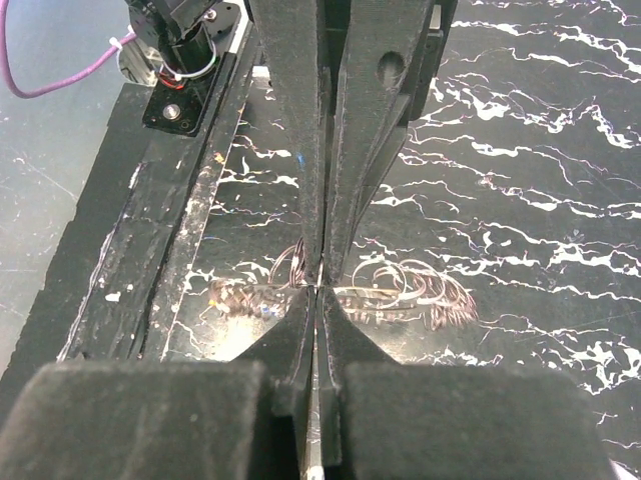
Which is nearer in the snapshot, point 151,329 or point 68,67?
point 151,329

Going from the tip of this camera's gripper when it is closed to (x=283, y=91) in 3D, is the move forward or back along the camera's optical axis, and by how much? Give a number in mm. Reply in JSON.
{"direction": "back", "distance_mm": 31}

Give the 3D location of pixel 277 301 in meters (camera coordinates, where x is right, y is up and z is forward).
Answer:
(-0.045, -0.060, 0.409)

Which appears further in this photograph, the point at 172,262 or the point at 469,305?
the point at 172,262

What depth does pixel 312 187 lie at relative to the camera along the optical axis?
5.21 inches

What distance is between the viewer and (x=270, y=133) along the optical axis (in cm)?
46.4

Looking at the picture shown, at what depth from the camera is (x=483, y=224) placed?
42.5cm

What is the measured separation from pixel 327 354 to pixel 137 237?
409 millimetres

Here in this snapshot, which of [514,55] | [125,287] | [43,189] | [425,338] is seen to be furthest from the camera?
[514,55]

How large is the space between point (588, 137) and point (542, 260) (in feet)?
0.541

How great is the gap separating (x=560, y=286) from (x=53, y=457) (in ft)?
1.518

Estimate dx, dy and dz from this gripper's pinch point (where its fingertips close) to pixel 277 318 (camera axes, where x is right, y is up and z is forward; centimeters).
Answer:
(-4.3, -5.7, 25.5)

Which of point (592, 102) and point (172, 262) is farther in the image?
point (592, 102)

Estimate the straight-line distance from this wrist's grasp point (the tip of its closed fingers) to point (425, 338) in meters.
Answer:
0.278

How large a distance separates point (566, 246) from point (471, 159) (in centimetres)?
13.8

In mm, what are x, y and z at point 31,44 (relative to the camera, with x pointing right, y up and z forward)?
(-383, 264, 513)

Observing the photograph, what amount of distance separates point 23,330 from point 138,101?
291 millimetres

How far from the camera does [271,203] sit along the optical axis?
0.439 m

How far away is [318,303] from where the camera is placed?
122 millimetres

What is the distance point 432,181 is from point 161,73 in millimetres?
354

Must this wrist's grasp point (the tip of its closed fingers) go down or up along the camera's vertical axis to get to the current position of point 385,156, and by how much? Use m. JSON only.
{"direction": "up", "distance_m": 0.052}

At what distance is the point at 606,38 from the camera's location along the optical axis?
48.6 cm

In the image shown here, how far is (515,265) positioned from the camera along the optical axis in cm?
41.2

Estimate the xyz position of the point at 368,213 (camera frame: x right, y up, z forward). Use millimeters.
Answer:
(52, 34, 433)

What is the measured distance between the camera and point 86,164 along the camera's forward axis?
460mm

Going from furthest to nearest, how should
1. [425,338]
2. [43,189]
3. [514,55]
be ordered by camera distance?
[514,55]
[43,189]
[425,338]

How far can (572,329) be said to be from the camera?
1.288 feet
